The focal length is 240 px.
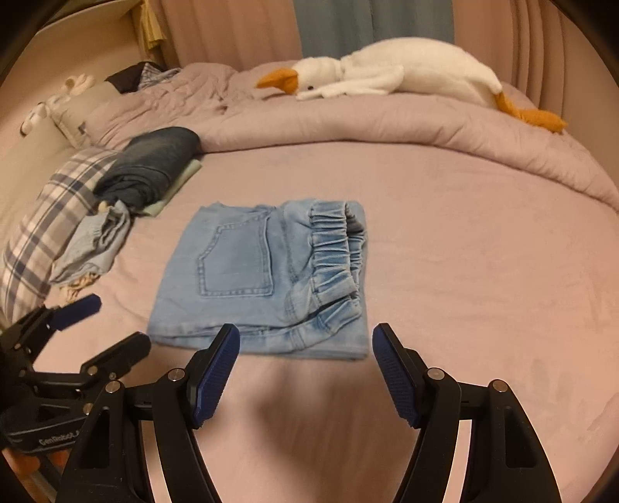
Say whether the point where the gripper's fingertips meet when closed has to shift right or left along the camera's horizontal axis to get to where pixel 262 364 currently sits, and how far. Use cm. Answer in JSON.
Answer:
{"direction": "left", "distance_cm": 4.4}

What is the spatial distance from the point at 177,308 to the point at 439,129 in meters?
0.497

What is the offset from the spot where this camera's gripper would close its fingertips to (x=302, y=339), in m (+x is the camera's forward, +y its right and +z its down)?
(0.065, -0.009, 0.026)

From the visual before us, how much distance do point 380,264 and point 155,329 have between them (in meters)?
0.256

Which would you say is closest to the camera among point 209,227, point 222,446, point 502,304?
point 222,446

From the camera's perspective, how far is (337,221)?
0.209 metres

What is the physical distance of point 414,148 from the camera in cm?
37.6

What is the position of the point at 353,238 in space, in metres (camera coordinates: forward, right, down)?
(0.241, 0.042, -0.027)

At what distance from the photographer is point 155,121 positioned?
58.7cm

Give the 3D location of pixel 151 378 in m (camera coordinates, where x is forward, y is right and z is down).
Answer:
(0.190, -0.169, 0.121)

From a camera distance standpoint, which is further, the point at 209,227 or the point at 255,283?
the point at 209,227

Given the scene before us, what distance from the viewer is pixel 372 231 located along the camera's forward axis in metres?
0.269

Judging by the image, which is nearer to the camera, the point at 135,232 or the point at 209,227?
the point at 209,227

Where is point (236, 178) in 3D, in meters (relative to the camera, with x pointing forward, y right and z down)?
(0.400, -0.137, -0.155)

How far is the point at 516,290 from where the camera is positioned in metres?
0.189

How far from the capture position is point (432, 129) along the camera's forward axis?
1.146 feet

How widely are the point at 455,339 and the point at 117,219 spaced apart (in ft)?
1.853

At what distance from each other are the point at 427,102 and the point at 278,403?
0.559 meters

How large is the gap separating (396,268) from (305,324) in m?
0.109

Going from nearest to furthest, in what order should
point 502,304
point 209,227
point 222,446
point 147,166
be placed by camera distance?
point 222,446 → point 502,304 → point 209,227 → point 147,166

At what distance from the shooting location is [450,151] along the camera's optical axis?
36.0 cm

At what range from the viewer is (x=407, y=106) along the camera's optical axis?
1.205 feet

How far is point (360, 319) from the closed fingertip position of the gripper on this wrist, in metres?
0.080

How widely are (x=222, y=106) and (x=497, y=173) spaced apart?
0.745 m

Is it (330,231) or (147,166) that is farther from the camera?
(147,166)

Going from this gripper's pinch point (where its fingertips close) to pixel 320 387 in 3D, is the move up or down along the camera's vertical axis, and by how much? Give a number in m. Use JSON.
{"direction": "down", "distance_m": 0.062}

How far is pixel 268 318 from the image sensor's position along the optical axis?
20.5 cm
